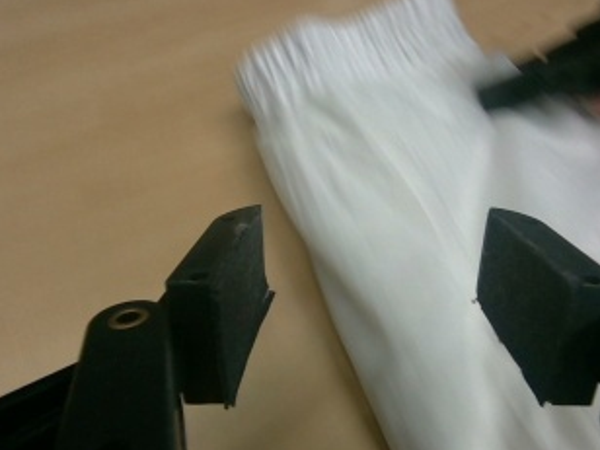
Range to pixel [320, 337]? Measure in cm. Use a full sentence.
The z-distance from the camera to pixel [320, 337] is 20.1 centimetres.
Taking pixel [90, 256] as the reference, how far behind it is pixel [337, 121] in depth? Measure in cm. Use a full sentence.
The difference in camera distance, pixel [337, 121] minus pixel [90, 256], is 6.1 centimetres.
Estimate how far pixel [22, 69] lies from the white cloth seen at [390, 234] in the physical scene. Measure in cm. Use a full sentence.
The Euclidean distance from the white cloth seen at [390, 234] to pixel [22, 69] measures 26.0 centimetres.
does the white cloth seen at [390, 234] sit further than 50 centimetres away from the lens
(Y/N)
N
